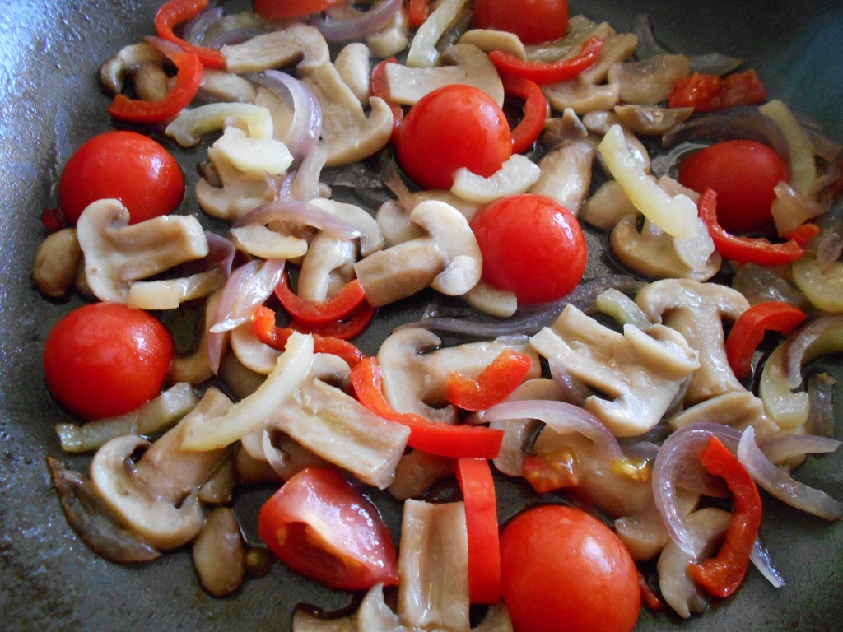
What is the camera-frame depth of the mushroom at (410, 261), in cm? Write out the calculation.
Edge pixels: (354, 265), (482, 265)
Actual span parallel to the image plane ≈ 3.6 cm
Apparent span = 482 − 354 = 128 px
Focal length ≈ 630 px
Distance = focal length × actual span / apparent span = 630 × 3.6 / 128 = 17.7 cm
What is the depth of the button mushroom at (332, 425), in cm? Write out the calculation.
Edge pixels: (286, 399), (399, 462)
Actual span parallel to the image plane ≈ 3.3 cm
Apparent span = √((399 − 286)² + (462 − 399)²) = 129 px
Distance = focal length × actual span / apparent span = 630 × 3.3 / 129 = 16.1 cm
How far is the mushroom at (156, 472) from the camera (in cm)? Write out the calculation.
Edge pixels: (89, 479), (232, 403)
Actual span parallel to the image plane ≈ 4.1 cm
Apparent span = √((232 − 89)² + (479 − 403)²) = 162 px
Distance = focal length × actual span / apparent span = 630 × 4.1 / 162 = 15.9 cm
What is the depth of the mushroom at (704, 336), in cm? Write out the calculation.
Edge pixels: (690, 279), (690, 403)
Actual span parallel to the image plane ≈ 3.5 cm
Apparent span = 403 − 279 = 124 px
Distance = focal length × actual span / apparent span = 630 × 3.5 / 124 = 17.8 cm
